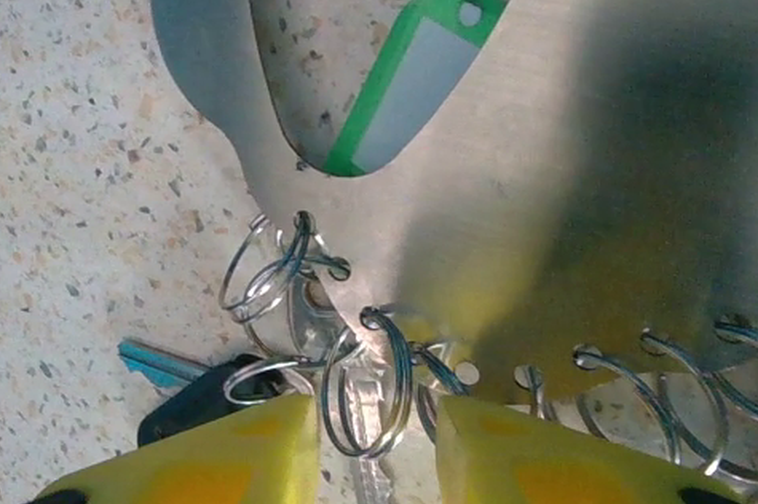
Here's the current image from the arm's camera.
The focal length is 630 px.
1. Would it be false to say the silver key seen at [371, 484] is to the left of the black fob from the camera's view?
yes
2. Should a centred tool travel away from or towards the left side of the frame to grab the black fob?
towards
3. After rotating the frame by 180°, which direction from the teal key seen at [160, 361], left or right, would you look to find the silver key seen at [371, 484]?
left
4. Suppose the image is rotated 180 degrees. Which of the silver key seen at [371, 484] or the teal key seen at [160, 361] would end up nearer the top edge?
the silver key
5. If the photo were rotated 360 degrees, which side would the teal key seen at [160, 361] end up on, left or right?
left
